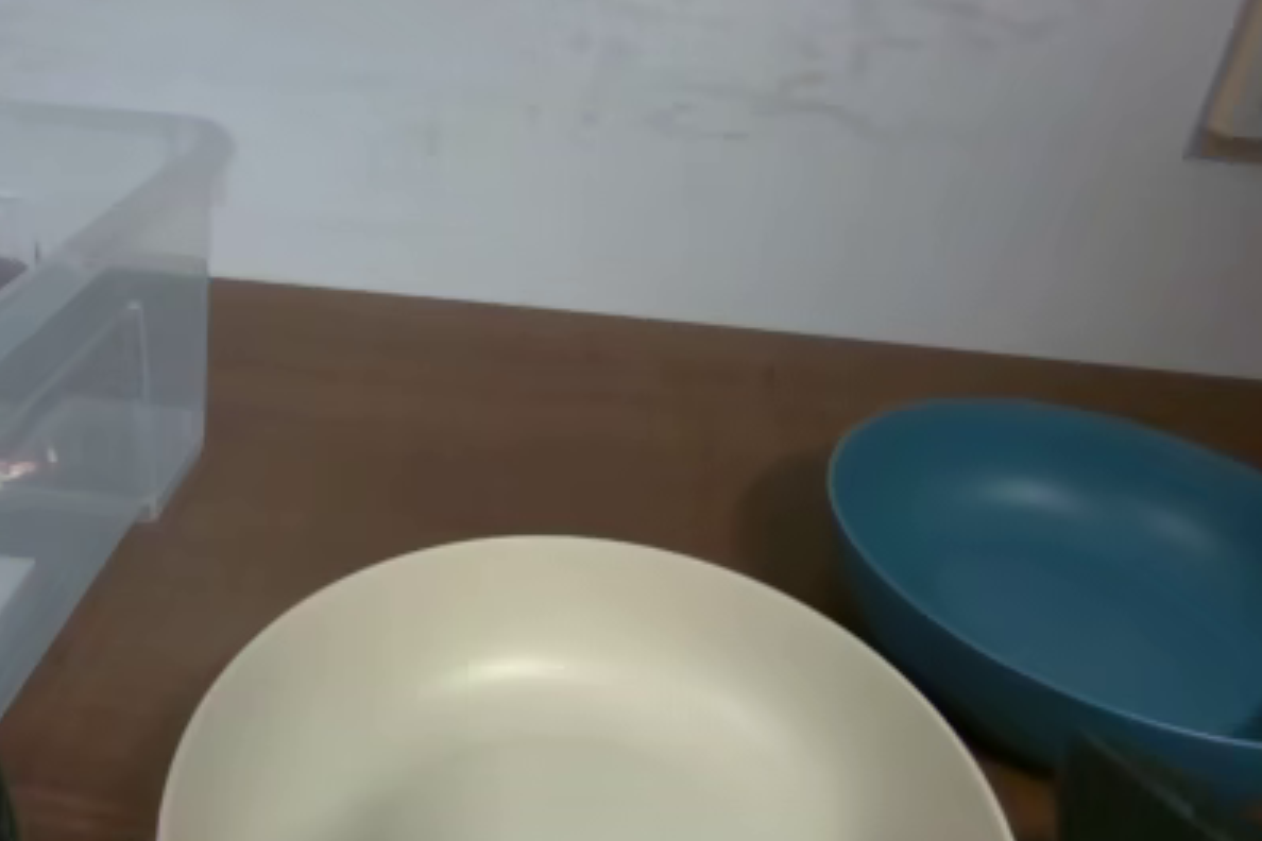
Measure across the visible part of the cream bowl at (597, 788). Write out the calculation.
True size ~ 20.2 cm
Edges: (170, 766), (976, 766)
Apparent size = 976 - 170 = 806 px
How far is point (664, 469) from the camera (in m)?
0.474
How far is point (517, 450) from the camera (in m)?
0.479
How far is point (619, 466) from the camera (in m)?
0.474
